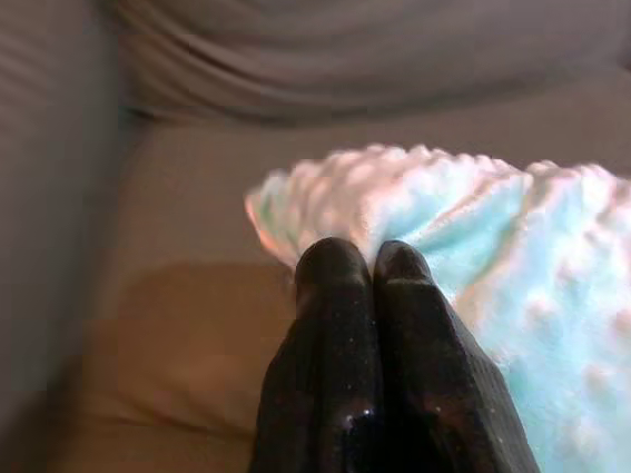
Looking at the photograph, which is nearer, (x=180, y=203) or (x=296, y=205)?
(x=296, y=205)

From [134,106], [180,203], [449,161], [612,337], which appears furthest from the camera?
[134,106]

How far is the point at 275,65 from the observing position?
385mm

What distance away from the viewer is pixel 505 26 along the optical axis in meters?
0.405

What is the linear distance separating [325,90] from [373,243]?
1.085 feet

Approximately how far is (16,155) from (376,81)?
0.287 metres

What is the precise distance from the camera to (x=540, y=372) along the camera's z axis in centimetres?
8.9

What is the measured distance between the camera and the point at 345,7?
364 mm

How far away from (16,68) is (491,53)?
0.389 metres

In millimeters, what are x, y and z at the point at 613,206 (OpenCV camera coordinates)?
(87, -9, 128)

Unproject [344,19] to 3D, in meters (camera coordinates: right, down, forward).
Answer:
(0.024, -0.179, 0.369)

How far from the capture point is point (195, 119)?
39.6 centimetres

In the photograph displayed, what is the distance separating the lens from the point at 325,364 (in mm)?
61

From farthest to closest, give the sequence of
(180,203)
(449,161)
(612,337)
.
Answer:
(180,203)
(449,161)
(612,337)

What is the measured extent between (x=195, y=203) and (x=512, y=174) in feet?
0.857

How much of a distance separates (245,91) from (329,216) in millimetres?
315

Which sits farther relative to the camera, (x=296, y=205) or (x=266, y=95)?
(x=266, y=95)

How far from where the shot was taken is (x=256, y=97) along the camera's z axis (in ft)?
1.310

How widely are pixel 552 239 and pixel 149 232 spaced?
0.282m

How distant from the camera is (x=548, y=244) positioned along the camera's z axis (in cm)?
11.3

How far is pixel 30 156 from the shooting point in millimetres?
318

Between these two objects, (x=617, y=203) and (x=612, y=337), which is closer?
(x=612, y=337)

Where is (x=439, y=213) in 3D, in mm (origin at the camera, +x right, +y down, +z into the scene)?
(32, -6, 115)
